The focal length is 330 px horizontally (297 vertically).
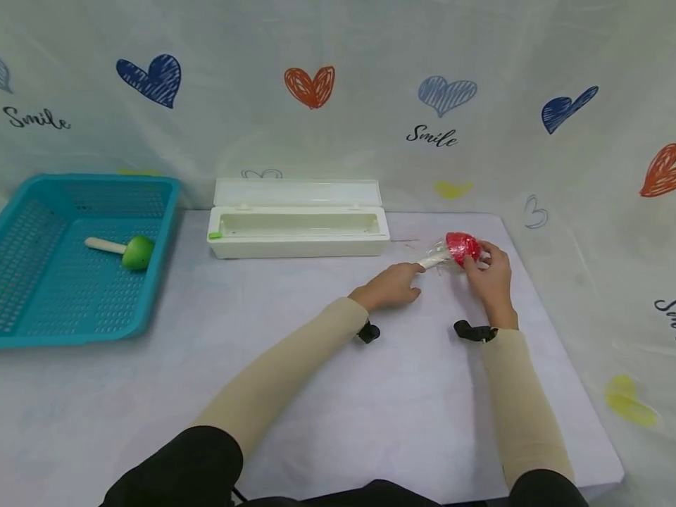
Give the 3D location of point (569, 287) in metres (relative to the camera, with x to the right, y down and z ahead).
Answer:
(0.446, 0.073, 0.620)

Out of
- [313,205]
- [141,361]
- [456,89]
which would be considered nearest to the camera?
[456,89]

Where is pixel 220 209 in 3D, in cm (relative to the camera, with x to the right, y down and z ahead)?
(-22.9, -9.4, 64.2)

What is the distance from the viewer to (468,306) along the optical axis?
65.7 cm

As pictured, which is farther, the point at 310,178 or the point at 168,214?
the point at 310,178

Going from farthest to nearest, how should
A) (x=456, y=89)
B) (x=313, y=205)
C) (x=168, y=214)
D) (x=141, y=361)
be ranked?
(x=313, y=205) > (x=168, y=214) > (x=141, y=361) > (x=456, y=89)

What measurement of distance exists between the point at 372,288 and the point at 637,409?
1.494ft

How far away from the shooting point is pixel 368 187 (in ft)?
2.286

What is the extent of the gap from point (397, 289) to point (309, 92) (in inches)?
14.50

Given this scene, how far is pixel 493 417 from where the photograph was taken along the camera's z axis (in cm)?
47.0

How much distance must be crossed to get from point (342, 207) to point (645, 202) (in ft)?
1.629

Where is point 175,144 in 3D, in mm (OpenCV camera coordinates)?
(-292, -218, 594)

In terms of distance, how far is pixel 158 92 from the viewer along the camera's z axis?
0.462 metres

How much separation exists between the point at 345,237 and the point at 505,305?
32.6 centimetres

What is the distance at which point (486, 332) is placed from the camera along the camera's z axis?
1.804 feet

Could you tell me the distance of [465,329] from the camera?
572 millimetres

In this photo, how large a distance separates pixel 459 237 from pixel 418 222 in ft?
0.508

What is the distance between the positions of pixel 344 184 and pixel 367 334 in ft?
1.141

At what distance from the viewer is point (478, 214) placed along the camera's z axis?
849 millimetres

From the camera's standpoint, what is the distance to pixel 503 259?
61.3cm

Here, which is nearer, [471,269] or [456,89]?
[456,89]

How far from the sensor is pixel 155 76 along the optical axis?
0.441m

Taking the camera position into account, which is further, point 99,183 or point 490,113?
point 99,183
